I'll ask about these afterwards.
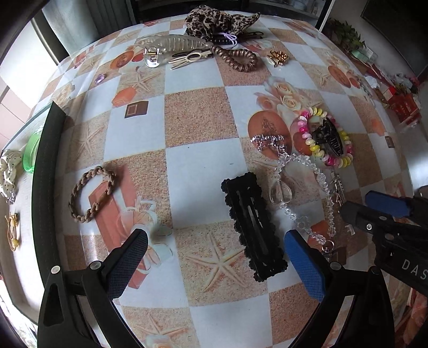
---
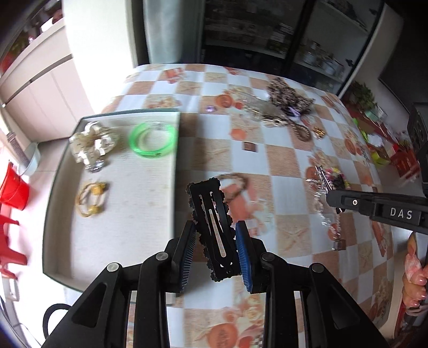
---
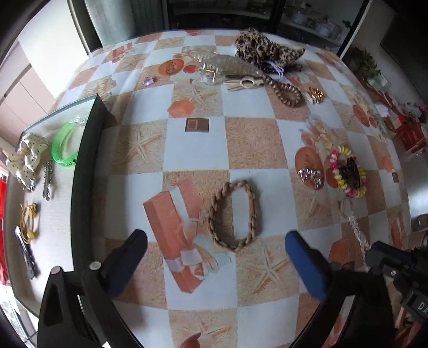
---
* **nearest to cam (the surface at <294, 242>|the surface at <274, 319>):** surface at <294, 242>
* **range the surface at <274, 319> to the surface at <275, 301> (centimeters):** 2
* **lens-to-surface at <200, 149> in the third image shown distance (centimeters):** 16
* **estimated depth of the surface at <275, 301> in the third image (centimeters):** 12
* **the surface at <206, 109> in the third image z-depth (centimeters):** 18
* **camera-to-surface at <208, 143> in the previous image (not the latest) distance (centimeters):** 28
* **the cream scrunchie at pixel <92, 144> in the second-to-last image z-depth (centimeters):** 22
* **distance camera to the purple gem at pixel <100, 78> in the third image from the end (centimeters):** 16
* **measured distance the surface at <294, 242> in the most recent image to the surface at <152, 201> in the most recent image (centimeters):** 12
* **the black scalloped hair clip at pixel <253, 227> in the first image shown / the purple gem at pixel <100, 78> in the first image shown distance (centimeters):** 28
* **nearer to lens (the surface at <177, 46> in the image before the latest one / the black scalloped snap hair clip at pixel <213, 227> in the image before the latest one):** black scalloped snap hair clip at pixel <213, 227> in the image before the latest one
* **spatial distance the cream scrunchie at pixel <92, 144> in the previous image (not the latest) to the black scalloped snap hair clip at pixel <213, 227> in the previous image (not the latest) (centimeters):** 25
